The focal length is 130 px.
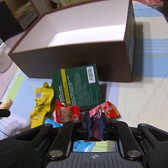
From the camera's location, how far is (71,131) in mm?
80

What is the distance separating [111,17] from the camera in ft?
1.398

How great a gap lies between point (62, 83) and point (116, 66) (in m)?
0.127

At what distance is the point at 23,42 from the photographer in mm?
412

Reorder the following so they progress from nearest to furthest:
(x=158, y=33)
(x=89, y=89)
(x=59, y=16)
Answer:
(x=89, y=89) < (x=158, y=33) < (x=59, y=16)

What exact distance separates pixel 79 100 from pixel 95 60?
0.092 metres

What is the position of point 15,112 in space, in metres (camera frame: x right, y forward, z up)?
(-0.220, 0.378, -0.090)

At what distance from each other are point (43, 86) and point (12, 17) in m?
1.206

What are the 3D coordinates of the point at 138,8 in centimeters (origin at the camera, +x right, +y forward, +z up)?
(24.0, 48.8, 34.1)

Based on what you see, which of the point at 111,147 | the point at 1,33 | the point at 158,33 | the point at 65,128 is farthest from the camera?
the point at 1,33

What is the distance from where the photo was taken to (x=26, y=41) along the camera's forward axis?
0.424 metres

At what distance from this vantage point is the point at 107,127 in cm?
9.4

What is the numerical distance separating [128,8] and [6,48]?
805 mm

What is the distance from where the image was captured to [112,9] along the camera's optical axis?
39.3cm

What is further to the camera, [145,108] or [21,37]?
[21,37]

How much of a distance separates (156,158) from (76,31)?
53.8 centimetres

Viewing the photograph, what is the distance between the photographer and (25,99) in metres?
0.391

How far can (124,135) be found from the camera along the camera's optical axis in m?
0.073

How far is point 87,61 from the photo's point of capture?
0.282m

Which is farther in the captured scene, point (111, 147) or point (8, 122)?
point (8, 122)

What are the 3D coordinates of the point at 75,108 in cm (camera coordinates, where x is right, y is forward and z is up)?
(-1.7, 27.7, -5.1)

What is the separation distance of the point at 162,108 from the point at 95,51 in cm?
17.8

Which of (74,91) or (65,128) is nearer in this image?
(65,128)
